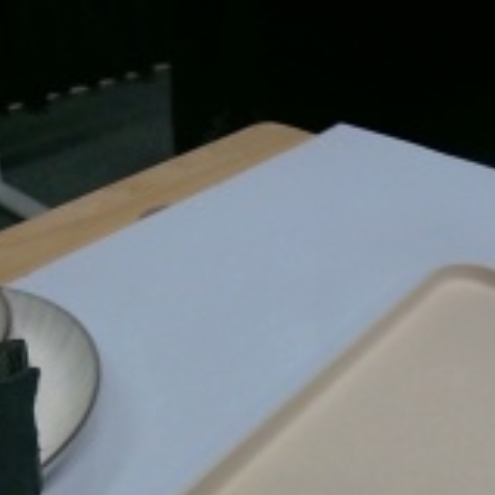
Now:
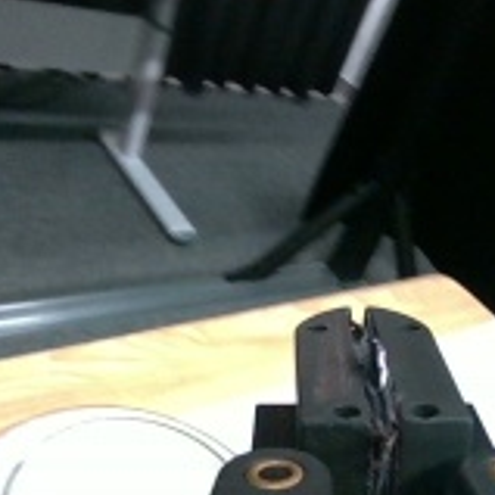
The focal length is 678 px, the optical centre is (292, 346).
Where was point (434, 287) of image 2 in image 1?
[253, 134]
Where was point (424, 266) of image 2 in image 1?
hidden
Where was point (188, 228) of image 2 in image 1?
hidden
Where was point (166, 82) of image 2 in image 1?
[7, 107]
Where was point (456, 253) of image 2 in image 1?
hidden
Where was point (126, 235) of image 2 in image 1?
hidden
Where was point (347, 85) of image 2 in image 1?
hidden
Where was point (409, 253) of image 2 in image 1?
hidden
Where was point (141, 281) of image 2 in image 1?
hidden
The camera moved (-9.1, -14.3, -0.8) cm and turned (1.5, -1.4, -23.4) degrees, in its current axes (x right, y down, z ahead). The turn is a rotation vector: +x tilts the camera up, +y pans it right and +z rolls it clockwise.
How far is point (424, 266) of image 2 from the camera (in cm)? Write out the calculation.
Same point in image 1: hidden, so can't triangulate
Estimated depth ≈ 169.6 cm
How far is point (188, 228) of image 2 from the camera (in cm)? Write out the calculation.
Same point in image 1: hidden, so can't triangulate
Estimated depth ≈ 172.9 cm
